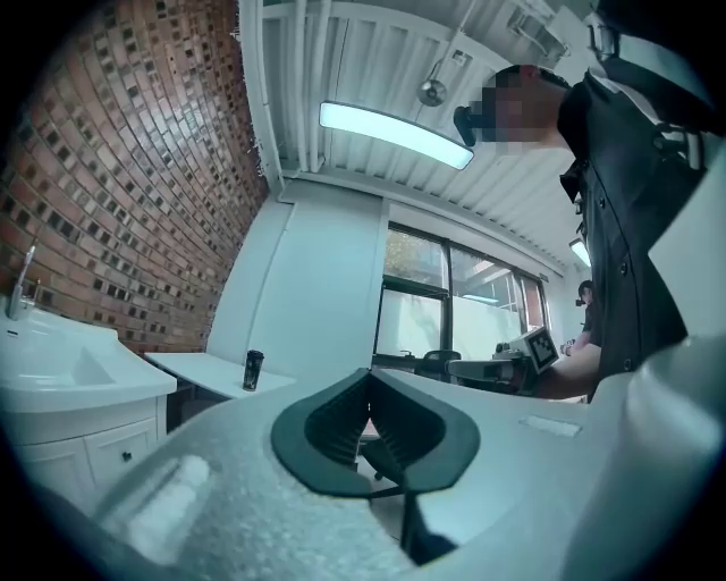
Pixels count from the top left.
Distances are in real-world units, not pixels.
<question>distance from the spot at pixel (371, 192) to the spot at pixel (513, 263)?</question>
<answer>8.9 ft</answer>
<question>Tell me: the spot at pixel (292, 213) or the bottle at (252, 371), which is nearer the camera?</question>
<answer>the bottle at (252, 371)</answer>
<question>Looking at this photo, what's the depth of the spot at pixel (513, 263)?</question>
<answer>8.1 ft</answer>
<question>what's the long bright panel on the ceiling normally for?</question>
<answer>lighting up the room</answer>
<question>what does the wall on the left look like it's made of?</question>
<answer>brick</answer>
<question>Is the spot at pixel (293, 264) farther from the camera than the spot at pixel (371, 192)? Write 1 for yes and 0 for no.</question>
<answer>0</answer>
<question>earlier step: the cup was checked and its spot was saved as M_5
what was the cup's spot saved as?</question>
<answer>M_5</answer>
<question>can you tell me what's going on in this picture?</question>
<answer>a fisheye view past a dark gripper shows a room with a sink, a white table with a dark cup on it, windows, and a person in dark clothes on the right.</answer>
